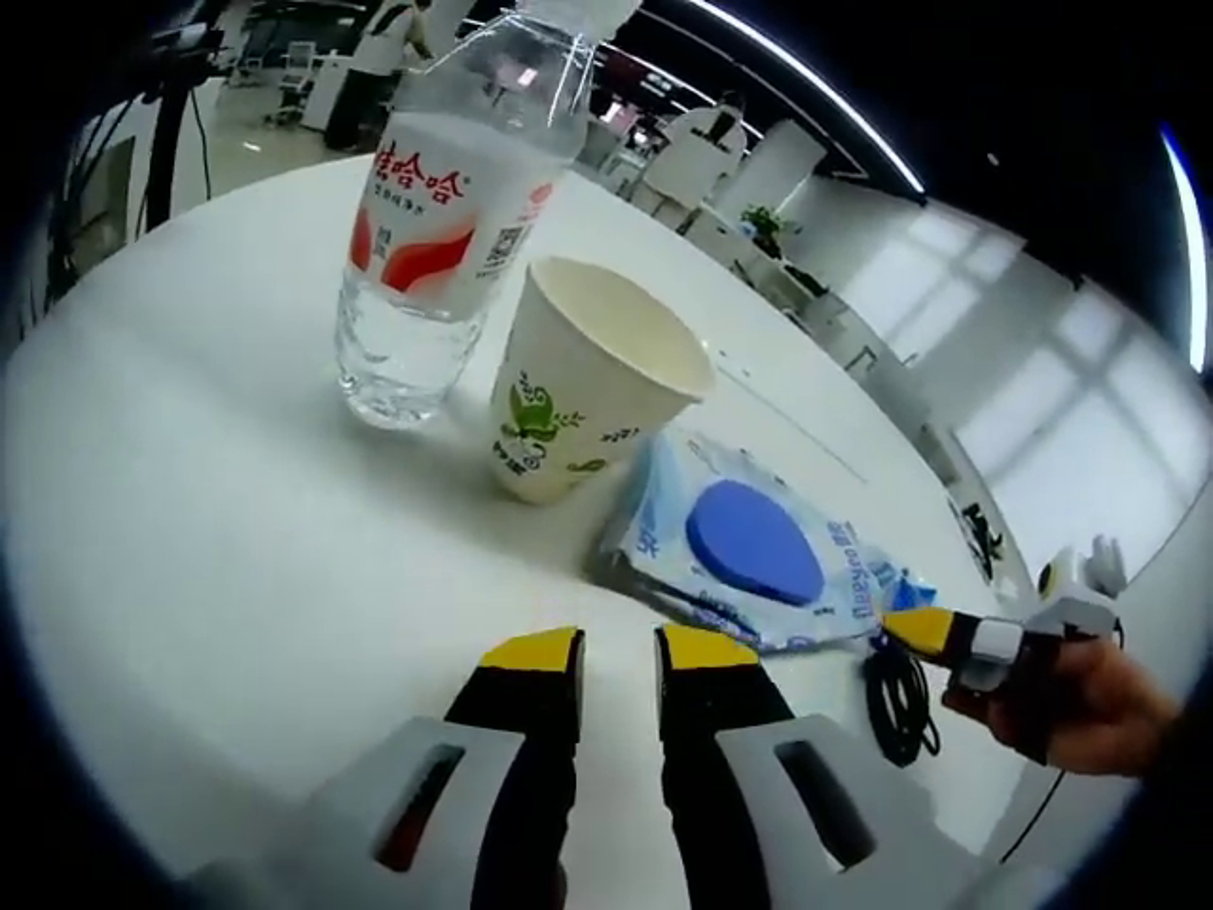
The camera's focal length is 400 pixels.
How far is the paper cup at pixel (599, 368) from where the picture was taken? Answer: Roughly 11.0cm.
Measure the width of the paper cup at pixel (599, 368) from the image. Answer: Roughly 6.1cm.
